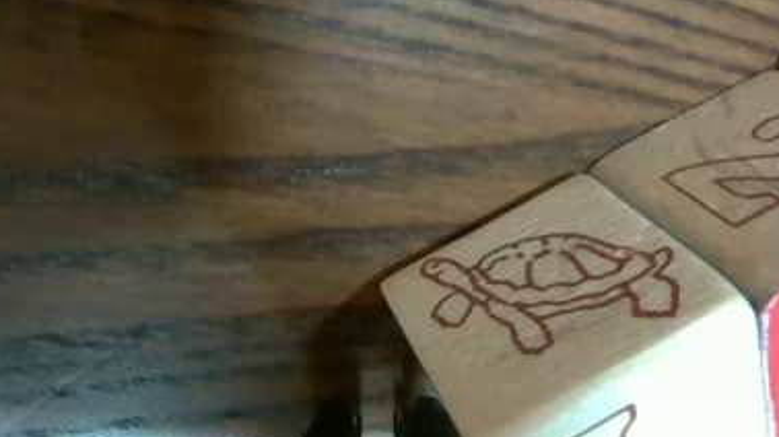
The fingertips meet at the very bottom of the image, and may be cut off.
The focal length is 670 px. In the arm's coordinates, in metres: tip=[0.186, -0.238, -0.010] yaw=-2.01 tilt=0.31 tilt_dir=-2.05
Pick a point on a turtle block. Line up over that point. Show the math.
Turtle block: pixel (559, 287)
Spot straight below the gripper: (364, 420)
Error right in the image ≈ 0.019 m
Error up in the image ≈ 0.029 m
Image right, in the arm's axes = (cos(yaw), sin(yaw)) = (cos(-2.01), sin(-2.01)) = (-0.425, -0.905)
Image up, in the arm's axes = (-sin(yaw), cos(yaw)) = (0.905, -0.425)
Move = error right × image right + error up × image up = 0.019 × (-0.425, -0.905) + 0.029 × (0.905, -0.425) = (0.018, -0.030) m
New position = tip + move = (0.186, -0.238) + (0.018, -0.030) = (0.204, -0.268) m
Length of the move = √(0.018² + (-0.030)²) = 0.035 m
Lined up to begin with (within 0.02 m)? 0.035 ≥ 0.02, so no
